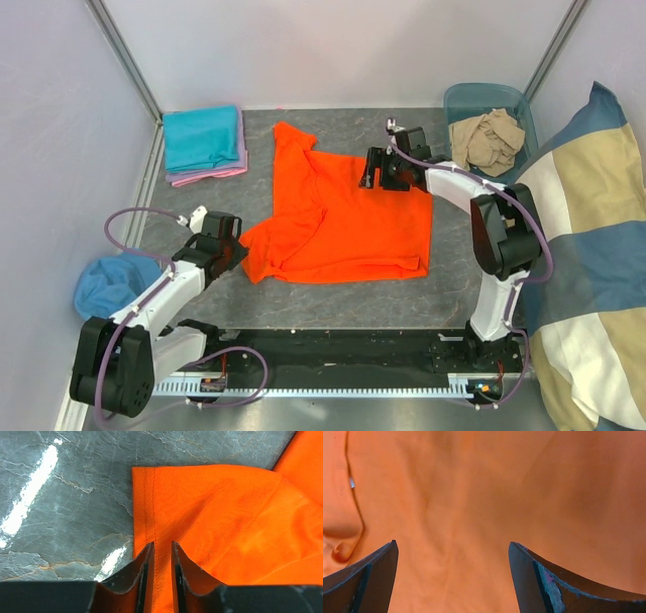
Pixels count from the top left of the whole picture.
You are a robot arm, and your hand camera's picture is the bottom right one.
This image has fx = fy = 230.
### Please estimate how far the small white tag @ column 352, row 483 lies ahead of the gripper tips along its pointing axis.
106 mm.

### How far must the arm move sideways so the gripper is aligned with the small white tag @ column 352, row 483?
108 mm left.

